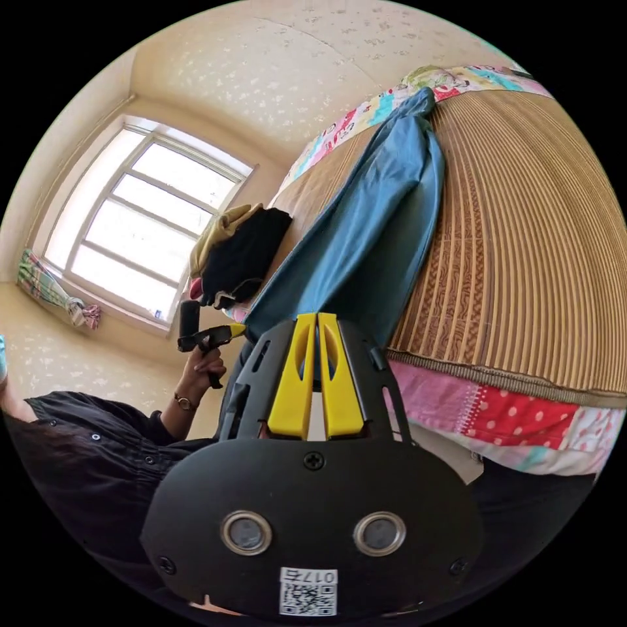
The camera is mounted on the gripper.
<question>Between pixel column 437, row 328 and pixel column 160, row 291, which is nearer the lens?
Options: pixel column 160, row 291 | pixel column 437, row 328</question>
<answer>pixel column 437, row 328</answer>
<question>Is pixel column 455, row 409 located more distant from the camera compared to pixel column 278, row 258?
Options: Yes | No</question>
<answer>No</answer>
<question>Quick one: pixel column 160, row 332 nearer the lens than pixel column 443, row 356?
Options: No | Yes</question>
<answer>No</answer>
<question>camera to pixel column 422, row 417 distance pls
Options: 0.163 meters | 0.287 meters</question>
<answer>0.163 meters</answer>
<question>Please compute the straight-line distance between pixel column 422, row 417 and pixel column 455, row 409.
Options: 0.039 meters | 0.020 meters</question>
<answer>0.039 meters</answer>
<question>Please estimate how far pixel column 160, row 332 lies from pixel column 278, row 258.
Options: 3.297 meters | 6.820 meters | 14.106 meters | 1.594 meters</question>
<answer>1.594 meters</answer>
